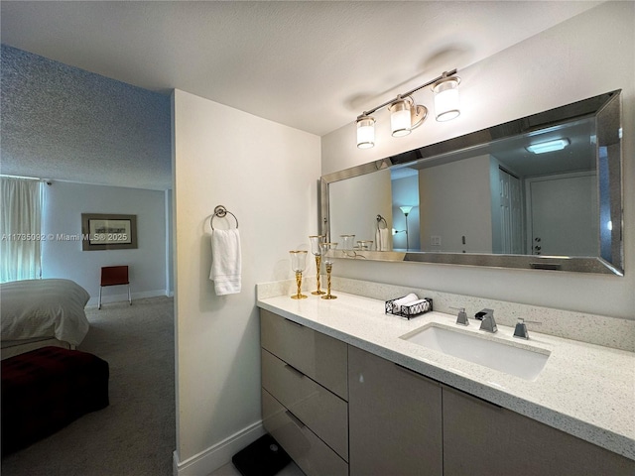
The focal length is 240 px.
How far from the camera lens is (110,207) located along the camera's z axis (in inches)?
142

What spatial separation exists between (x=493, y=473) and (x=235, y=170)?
173cm

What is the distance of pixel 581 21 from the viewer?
3.04 ft

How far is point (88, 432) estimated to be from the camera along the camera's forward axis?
1.63 metres

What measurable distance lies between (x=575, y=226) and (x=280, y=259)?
1.54 m

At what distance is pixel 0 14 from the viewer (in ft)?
2.76

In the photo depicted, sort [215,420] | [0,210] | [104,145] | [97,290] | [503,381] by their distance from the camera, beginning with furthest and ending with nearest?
[97,290] → [104,145] → [215,420] → [0,210] → [503,381]

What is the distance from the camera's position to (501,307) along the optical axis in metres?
1.11

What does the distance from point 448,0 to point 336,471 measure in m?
1.98

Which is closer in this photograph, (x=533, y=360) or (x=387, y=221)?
(x=533, y=360)

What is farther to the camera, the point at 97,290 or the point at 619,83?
the point at 97,290

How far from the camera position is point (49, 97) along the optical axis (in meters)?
1.57

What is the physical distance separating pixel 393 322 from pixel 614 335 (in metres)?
0.76

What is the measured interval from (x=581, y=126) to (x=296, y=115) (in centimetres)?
143

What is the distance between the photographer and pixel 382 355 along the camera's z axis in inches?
36.4

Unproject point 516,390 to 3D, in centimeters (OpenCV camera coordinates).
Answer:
(53, 40, 64)

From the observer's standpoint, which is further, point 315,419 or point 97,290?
point 97,290

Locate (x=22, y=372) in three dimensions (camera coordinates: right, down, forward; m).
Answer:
(-1.29, 0.59, 1.05)

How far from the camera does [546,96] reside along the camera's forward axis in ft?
3.30

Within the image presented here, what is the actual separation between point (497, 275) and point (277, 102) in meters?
1.54

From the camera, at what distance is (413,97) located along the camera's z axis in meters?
1.41

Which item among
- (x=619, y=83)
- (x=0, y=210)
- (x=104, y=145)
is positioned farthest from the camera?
(x=104, y=145)

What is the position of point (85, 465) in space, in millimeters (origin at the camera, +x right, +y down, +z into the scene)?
(-1343, 1320, 1402)
